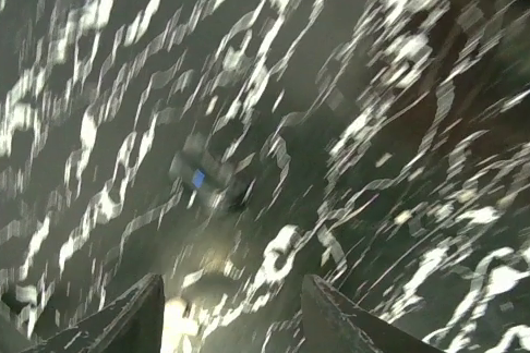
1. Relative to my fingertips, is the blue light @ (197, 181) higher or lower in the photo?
higher
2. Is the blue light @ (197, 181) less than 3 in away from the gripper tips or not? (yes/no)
no
